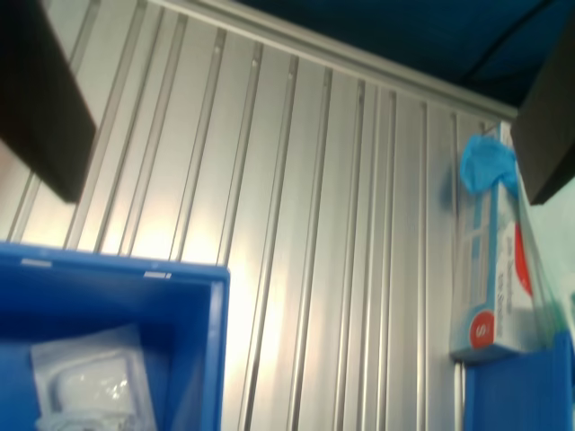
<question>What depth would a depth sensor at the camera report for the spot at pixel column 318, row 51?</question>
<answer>The camera is 59.1 cm from the spot at pixel column 318, row 51.</answer>
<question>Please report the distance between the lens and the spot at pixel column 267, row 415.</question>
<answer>Close to 43.6 cm.</answer>
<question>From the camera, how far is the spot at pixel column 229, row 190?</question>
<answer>Around 49.7 cm.</answer>
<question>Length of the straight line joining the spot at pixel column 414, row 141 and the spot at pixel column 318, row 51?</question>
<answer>That's roughly 14.3 cm.</answer>
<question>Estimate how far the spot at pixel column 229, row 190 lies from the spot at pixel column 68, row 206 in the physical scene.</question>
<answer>I'd say 13.5 cm.</answer>
